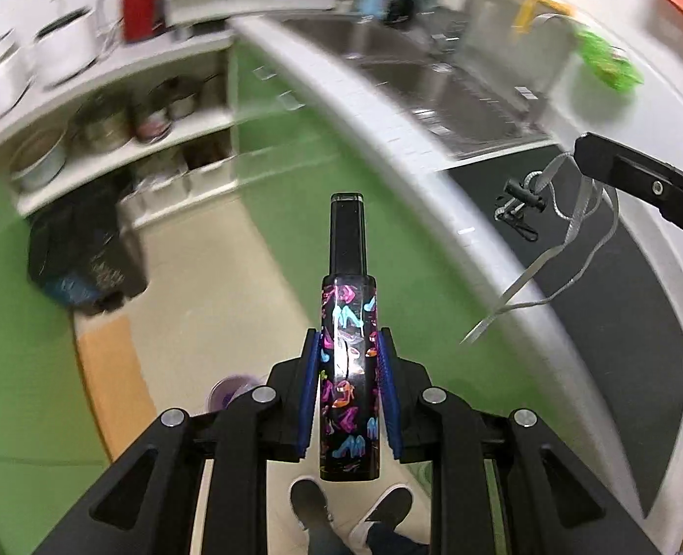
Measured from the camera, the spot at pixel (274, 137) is 66.9 centimeters away.
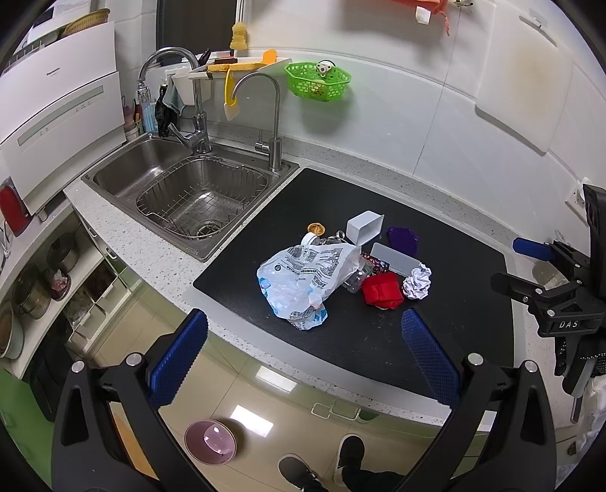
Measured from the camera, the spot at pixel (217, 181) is 69.0 centimeters away.
